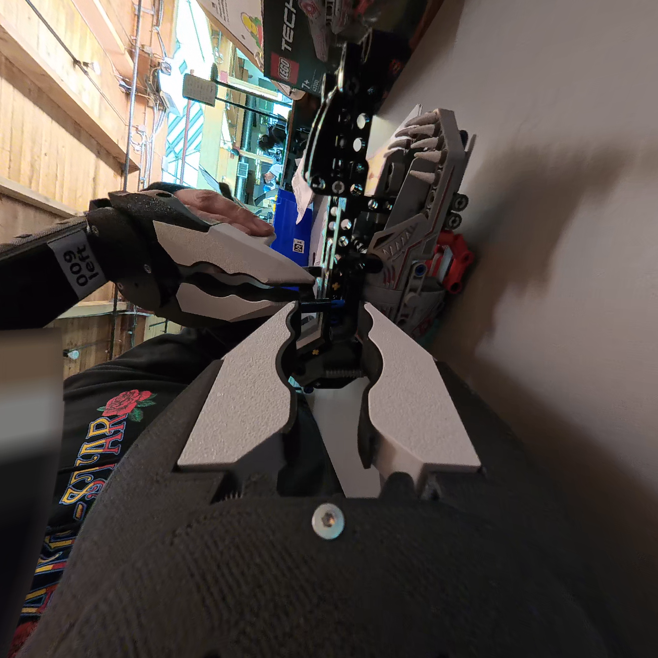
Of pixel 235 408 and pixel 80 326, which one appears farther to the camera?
pixel 80 326

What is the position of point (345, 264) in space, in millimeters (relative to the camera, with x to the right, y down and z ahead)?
(8, -32, 137)

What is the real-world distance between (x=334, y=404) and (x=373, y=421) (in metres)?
0.29

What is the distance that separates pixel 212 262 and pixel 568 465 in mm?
188

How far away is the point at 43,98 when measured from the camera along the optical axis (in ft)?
10.14

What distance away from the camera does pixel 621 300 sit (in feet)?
0.28

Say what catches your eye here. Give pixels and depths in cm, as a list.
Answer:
- lego model (402, 249): 13.1 cm

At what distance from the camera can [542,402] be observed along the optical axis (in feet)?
0.34

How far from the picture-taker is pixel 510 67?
0.14 meters

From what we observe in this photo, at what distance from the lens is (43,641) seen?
0.04 metres

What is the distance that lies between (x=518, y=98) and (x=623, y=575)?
19.1 cm

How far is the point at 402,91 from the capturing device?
27.7 cm

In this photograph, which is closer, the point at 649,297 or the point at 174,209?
the point at 649,297

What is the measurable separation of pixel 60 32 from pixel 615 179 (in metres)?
5.60

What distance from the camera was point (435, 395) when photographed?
8.0 cm

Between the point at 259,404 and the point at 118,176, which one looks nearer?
the point at 259,404

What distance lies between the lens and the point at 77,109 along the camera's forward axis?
11.037 ft

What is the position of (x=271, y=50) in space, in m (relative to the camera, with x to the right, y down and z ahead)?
(-0.059, -0.285, 0.283)
